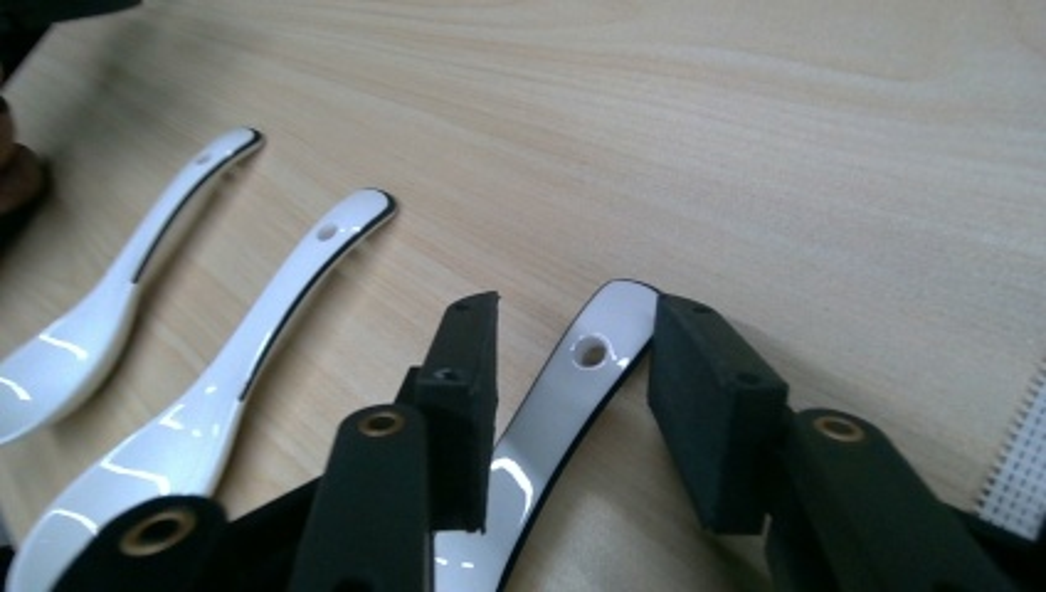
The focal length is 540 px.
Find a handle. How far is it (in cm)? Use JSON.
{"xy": [600, 346], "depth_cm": 11.3}
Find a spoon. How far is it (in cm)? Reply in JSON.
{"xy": [55, 368], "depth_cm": 17.4}
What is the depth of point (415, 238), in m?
0.152
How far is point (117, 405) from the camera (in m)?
0.177
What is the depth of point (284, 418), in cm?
14.7
